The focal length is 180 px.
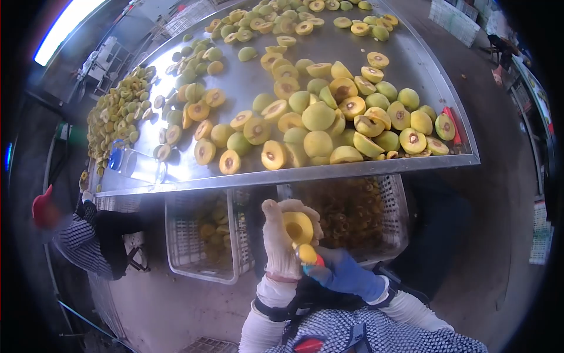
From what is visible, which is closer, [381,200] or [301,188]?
[381,200]

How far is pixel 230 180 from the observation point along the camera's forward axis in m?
0.38

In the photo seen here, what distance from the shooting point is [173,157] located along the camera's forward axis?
524 mm

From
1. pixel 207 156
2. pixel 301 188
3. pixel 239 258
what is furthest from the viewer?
pixel 301 188

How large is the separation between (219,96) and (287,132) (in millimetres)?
288

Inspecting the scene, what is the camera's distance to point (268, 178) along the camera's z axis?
1.172 feet

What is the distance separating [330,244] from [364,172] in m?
0.46

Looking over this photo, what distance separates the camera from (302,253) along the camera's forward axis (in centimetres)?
24.8

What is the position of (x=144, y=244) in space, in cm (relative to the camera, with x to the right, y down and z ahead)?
(-111.5, 50.6, 105.8)

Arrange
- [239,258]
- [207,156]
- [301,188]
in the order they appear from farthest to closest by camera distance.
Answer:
[301,188]
[239,258]
[207,156]

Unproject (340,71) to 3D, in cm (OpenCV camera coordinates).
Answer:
(13.2, -25.7, 35.2)

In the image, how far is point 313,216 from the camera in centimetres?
28.5

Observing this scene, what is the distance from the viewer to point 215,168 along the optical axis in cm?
46.6

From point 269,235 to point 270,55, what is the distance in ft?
1.58

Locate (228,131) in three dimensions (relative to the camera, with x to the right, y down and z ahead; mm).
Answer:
(-143, -127, 436)

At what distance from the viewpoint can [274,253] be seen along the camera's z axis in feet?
0.89

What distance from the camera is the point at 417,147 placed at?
30.4cm

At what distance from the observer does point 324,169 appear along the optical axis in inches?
12.91

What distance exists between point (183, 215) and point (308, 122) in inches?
27.87

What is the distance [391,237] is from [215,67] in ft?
2.91

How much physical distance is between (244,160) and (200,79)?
45.9cm

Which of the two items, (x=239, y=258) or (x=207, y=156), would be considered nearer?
(x=207, y=156)

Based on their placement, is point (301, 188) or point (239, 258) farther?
point (301, 188)
